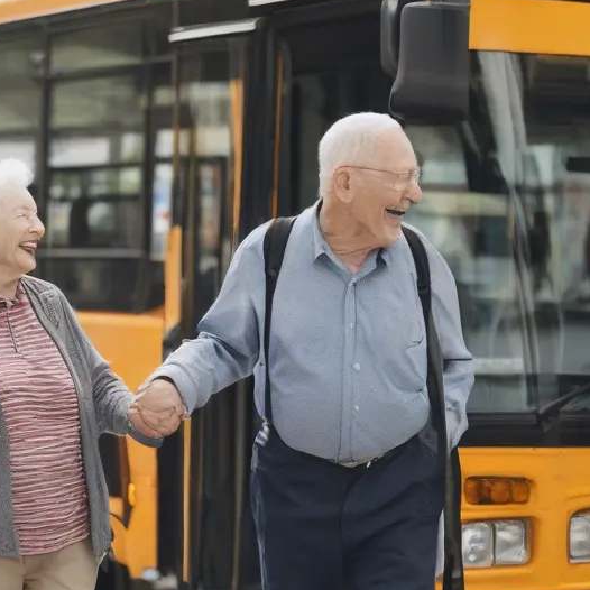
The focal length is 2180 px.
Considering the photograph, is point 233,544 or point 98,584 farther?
point 98,584

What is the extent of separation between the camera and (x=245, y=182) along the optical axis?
7.48 meters

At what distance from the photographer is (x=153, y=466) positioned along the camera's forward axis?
7905 mm

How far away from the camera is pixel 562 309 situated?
6715mm

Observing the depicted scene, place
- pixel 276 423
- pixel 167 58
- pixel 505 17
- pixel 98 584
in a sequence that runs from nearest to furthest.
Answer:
1. pixel 276 423
2. pixel 505 17
3. pixel 167 58
4. pixel 98 584

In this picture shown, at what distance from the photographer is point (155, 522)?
7.88 metres

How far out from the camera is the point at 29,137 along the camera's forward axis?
9.11 meters

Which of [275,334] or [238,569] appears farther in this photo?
[238,569]

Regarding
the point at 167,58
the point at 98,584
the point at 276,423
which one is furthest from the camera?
the point at 98,584

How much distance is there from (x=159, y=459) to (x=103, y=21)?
1874mm

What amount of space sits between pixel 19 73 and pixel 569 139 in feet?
10.5

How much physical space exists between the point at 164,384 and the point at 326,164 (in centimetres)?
64

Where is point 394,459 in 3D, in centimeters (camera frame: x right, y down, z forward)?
(23, 38, 498)

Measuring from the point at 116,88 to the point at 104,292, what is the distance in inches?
31.4

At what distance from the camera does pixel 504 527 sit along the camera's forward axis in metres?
6.62

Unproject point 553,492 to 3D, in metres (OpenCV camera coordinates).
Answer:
(0.79, 0.60, 6.63)

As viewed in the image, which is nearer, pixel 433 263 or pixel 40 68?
pixel 433 263

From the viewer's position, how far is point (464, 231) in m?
6.70

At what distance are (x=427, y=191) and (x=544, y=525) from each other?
1083mm

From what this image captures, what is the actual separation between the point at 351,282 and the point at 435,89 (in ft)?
4.27

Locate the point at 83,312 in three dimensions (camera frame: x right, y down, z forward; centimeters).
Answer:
(-85, 7, 869)

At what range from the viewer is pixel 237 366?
514 centimetres

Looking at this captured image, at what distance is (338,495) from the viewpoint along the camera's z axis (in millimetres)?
4988
